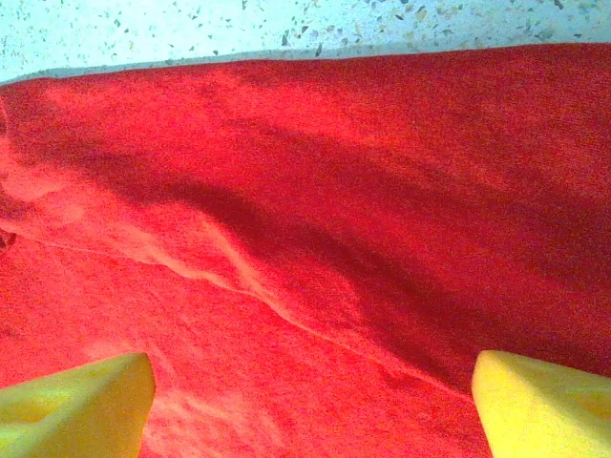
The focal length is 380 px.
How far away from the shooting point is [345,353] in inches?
6.14

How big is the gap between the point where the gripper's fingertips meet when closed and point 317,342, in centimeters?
6.9

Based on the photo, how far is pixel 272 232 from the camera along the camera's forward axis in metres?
0.150

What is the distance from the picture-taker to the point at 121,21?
0.606 ft

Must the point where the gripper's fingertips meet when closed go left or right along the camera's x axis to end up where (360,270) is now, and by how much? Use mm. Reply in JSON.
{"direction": "right", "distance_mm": 18}

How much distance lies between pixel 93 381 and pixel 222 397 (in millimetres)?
125

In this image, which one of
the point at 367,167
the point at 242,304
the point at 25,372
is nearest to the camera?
the point at 367,167

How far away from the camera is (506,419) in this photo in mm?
79

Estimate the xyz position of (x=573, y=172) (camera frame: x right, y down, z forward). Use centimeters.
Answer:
(7.9, -1.8, 11.0)

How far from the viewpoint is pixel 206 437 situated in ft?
0.652

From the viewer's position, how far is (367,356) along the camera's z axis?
0.138 meters

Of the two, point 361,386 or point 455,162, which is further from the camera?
point 361,386

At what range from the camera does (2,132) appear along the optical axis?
20.9cm

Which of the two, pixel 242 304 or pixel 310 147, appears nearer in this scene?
pixel 310 147

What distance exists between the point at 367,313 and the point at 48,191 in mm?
187

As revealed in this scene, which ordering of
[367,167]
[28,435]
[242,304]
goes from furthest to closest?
[242,304]
[367,167]
[28,435]

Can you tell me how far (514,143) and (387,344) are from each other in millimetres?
80

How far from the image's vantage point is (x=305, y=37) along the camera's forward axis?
0.480 feet

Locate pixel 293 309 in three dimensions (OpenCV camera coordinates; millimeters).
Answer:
(-5, 30, 147)

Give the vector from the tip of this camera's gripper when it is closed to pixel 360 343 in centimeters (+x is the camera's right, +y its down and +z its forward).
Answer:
(1.8, 0.6, 4.5)

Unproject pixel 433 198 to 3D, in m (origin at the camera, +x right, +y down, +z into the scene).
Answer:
(0.044, -0.012, 0.129)

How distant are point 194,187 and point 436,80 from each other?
0.346 ft

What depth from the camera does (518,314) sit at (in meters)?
0.123

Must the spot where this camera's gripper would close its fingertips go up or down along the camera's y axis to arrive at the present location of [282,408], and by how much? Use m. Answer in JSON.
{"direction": "down", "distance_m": 0.048}

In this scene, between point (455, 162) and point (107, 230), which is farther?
point (107, 230)
